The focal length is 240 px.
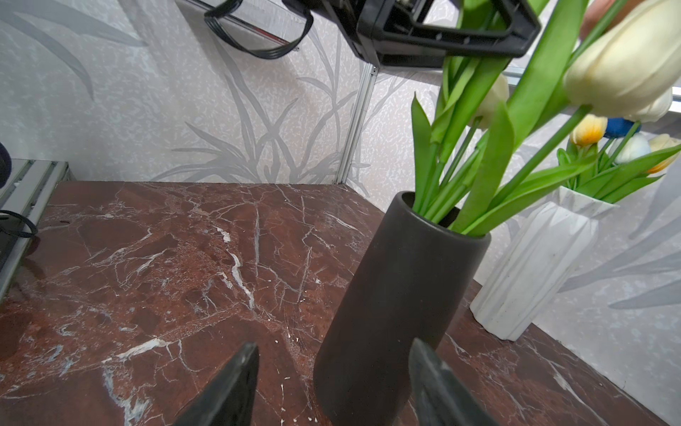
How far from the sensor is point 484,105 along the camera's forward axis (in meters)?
0.164

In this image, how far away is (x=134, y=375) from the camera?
0.224 meters

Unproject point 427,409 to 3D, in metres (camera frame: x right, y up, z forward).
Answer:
(0.031, -0.059, 0.077)

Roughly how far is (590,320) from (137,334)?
27.82 inches

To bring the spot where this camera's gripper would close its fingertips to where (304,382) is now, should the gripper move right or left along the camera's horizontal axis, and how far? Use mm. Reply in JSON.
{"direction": "left", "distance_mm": 29}

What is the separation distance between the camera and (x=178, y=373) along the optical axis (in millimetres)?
237

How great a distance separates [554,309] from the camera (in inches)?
18.65

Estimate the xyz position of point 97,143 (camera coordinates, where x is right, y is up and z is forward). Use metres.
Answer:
(-0.502, 0.143, 0.513)

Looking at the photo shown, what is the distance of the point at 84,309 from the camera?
0.263 meters

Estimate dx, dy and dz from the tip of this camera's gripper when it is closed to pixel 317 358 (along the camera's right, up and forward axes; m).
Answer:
(-0.015, -0.096, 0.167)

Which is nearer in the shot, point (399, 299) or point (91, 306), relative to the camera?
point (399, 299)

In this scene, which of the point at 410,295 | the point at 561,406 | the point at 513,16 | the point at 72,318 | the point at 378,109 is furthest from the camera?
the point at 378,109

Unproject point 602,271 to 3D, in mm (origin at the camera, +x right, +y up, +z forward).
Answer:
(480, -94, 424)

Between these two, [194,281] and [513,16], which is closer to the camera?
[513,16]

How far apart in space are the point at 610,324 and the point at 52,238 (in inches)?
35.09

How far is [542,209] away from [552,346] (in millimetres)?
246

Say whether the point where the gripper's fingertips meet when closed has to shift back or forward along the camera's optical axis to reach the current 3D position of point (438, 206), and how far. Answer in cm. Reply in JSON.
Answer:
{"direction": "forward", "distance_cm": 7.7}

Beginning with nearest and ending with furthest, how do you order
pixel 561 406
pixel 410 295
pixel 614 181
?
pixel 410 295 < pixel 614 181 < pixel 561 406

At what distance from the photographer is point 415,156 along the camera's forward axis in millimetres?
175

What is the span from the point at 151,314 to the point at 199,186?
34.6 centimetres

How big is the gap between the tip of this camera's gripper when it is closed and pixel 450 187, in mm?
131

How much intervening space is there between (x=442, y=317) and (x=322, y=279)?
0.847 ft

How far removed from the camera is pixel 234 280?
0.355m

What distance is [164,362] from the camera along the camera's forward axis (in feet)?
0.789

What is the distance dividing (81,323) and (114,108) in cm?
44.7

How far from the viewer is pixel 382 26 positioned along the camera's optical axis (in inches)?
4.82

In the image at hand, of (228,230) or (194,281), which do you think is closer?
(194,281)
